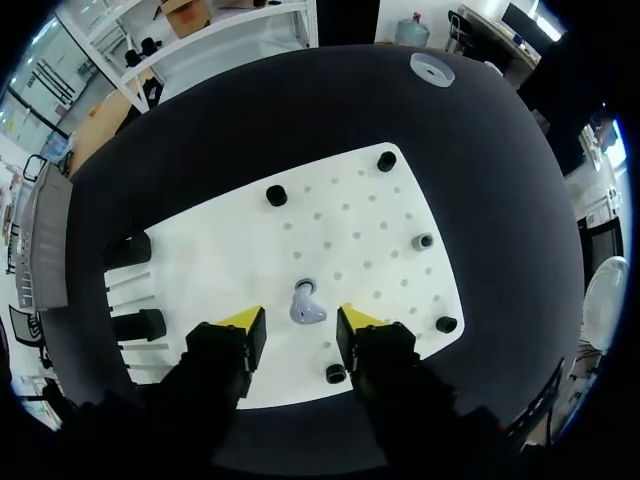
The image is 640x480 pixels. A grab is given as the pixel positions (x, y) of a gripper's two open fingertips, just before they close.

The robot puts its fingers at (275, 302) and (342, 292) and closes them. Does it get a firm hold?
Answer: Yes

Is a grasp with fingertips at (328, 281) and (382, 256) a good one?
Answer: No

